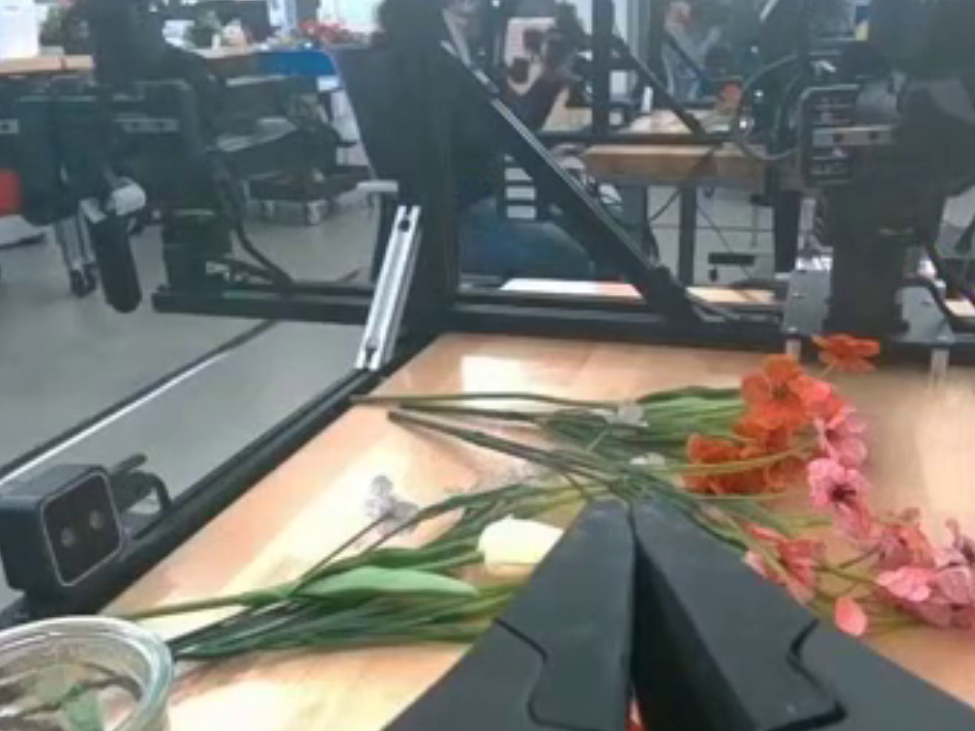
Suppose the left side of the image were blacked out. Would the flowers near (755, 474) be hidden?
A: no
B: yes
A

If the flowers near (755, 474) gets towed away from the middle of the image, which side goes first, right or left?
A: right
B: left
A

